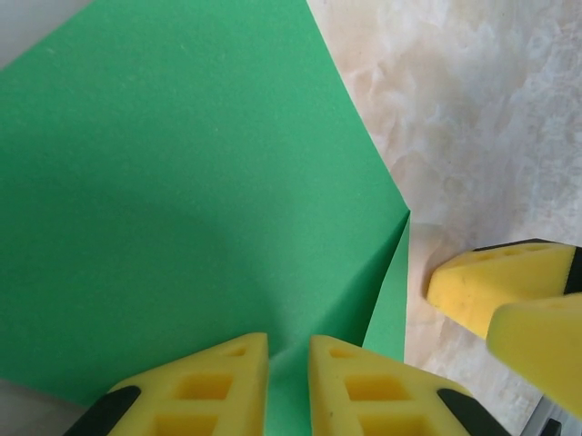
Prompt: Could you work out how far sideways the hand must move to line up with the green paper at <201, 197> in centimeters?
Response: 1.9 cm left.

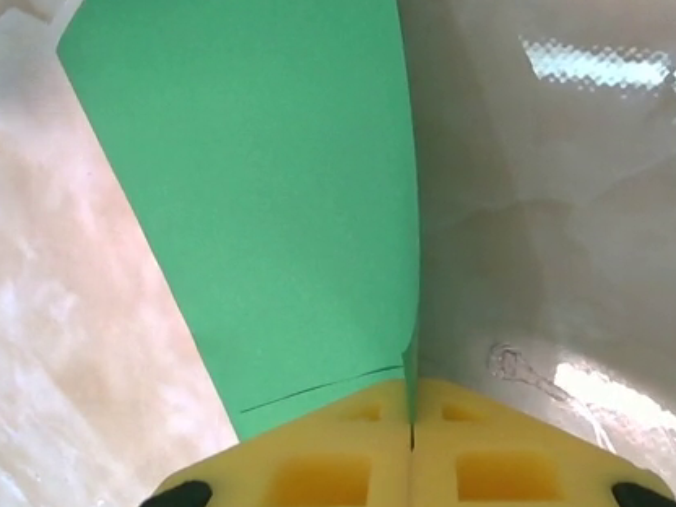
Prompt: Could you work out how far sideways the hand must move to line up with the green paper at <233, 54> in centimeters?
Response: 3.6 cm left.

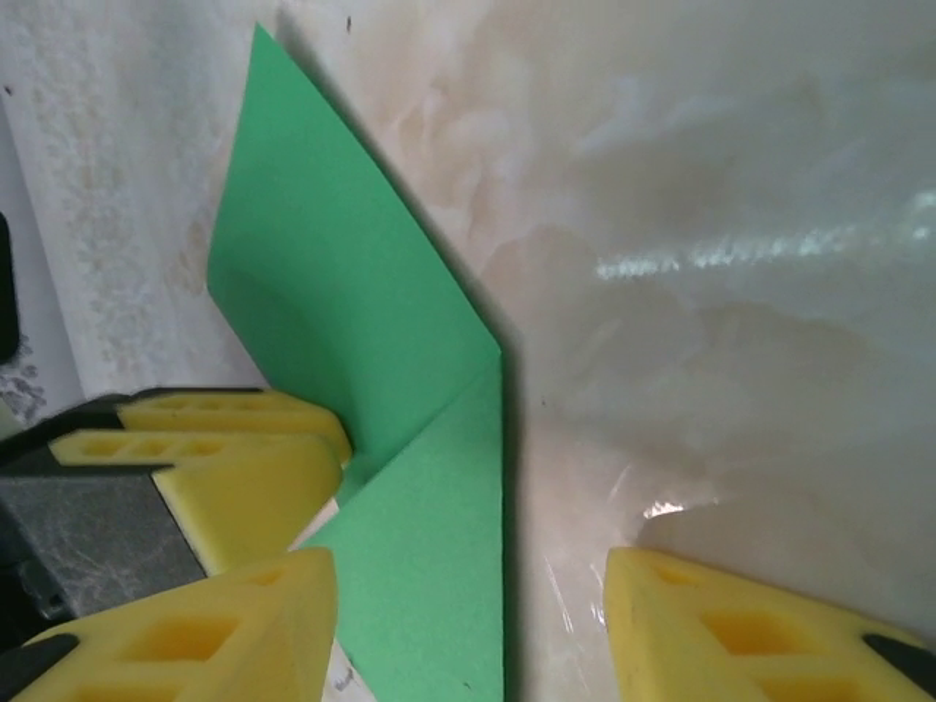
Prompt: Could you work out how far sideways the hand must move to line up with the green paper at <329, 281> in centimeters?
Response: 3.4 cm left.

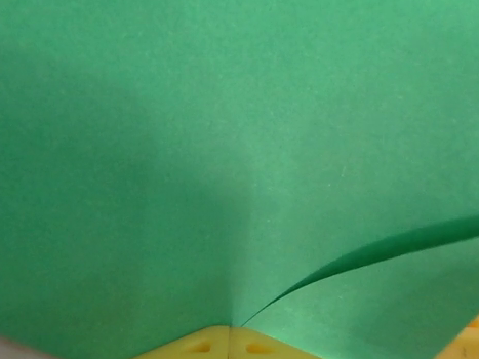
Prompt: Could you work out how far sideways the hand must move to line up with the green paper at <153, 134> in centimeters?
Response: 1.2 cm left.

